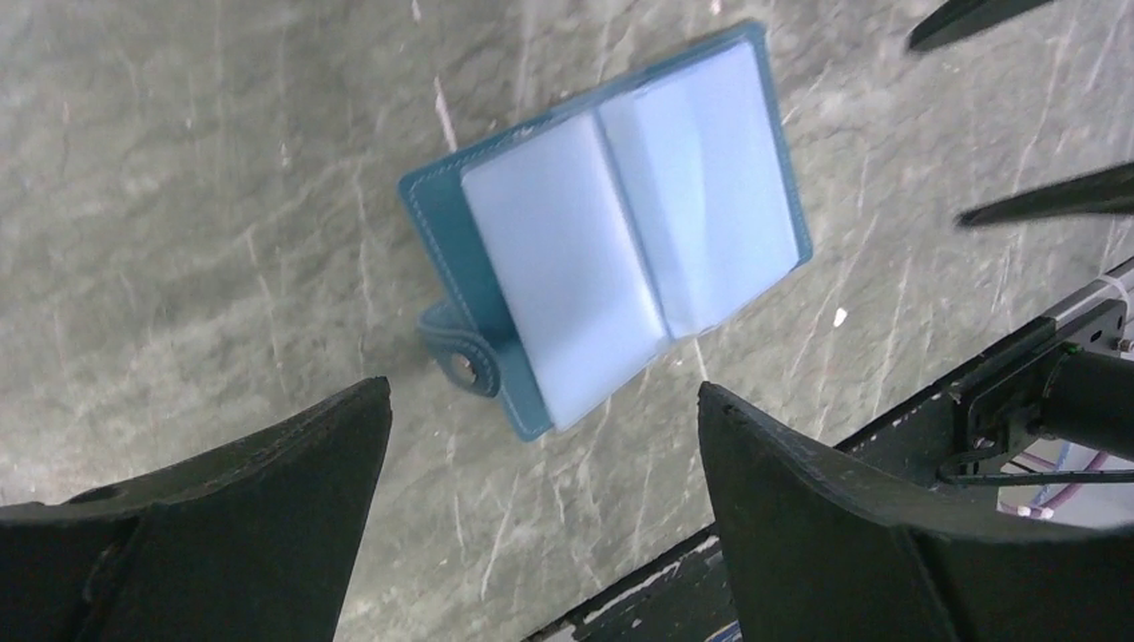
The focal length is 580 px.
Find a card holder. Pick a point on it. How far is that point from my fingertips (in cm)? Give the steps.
Where the fingertips would meet: at (541, 392), depth ≈ 14.9 cm
Card holder: at (611, 226), depth ≈ 20.1 cm
Ahead = object depth - fingertip depth = 20.1 - 14.9 = 5.2 cm
Right of the fingertips ≈ 2.2 cm
Down from the fingertips ≈ -5.1 cm
Distance = √(ahead² + right² + down²) = √(5.2² + 2.2² + (-5.1)²) = 7.6 cm
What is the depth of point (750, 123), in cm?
22.4
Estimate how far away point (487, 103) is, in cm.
18.7
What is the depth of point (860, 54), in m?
0.260
